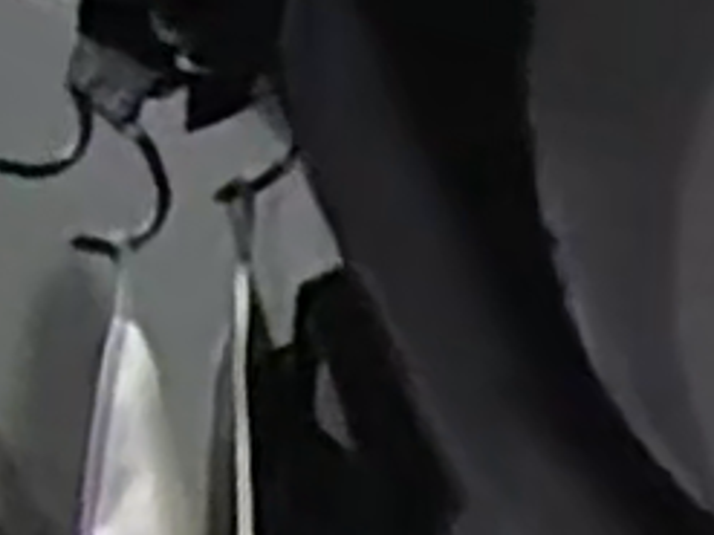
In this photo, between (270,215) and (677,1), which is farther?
(270,215)

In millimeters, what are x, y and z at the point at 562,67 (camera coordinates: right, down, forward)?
(84, -82, 806)

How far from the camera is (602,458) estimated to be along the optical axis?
804 mm

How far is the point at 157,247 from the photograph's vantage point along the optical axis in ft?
2.919

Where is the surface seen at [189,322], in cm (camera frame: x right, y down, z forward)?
(-7.5, 2.4, 89.4)

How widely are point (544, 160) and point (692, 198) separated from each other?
0.063 meters

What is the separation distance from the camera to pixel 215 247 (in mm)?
887

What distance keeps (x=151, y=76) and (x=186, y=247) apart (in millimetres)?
78

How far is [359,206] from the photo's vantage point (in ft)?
2.422

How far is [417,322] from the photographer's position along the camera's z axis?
75.8 centimetres

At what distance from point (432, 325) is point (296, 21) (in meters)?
0.138

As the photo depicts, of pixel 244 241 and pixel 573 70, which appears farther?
pixel 244 241

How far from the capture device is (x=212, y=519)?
87.7 centimetres

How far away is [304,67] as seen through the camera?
69.7 centimetres

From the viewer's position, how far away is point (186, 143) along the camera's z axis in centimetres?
88.0

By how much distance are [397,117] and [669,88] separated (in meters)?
0.127

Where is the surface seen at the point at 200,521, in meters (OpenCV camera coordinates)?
(-0.070, 0.114, 0.904)

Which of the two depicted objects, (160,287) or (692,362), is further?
(160,287)

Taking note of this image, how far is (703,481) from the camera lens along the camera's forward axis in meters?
0.812

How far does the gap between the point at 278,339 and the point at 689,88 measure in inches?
8.89

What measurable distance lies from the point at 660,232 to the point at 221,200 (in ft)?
0.660
